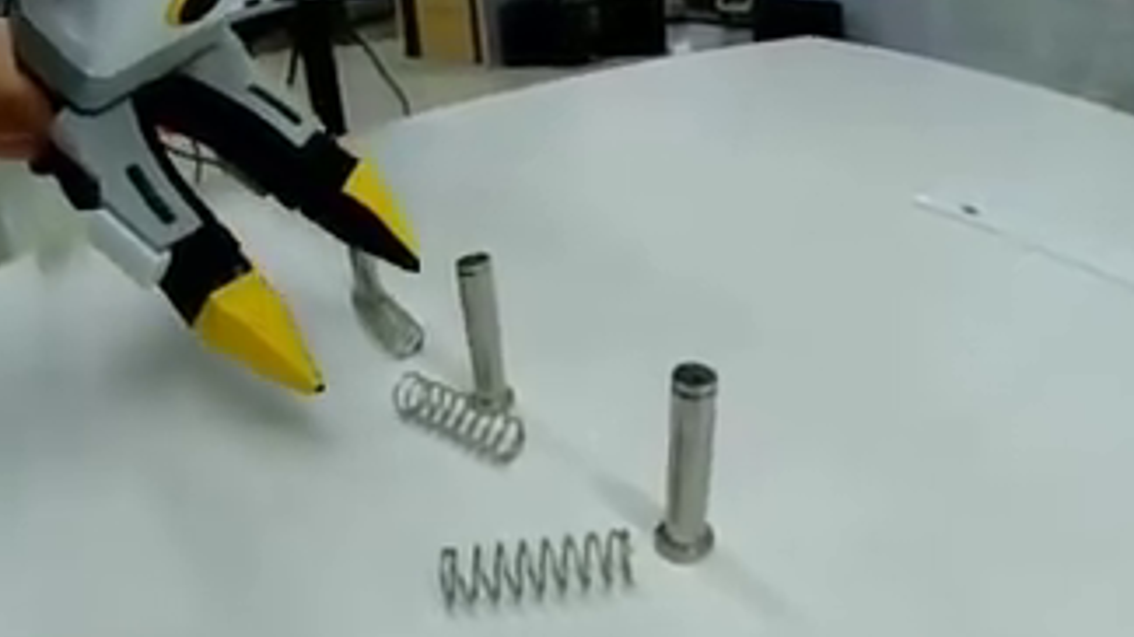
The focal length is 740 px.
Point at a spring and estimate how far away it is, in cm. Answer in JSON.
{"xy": [502, 572], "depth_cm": 20.3}
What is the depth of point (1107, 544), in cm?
17.2
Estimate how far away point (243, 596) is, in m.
0.202
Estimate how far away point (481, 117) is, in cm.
65.6
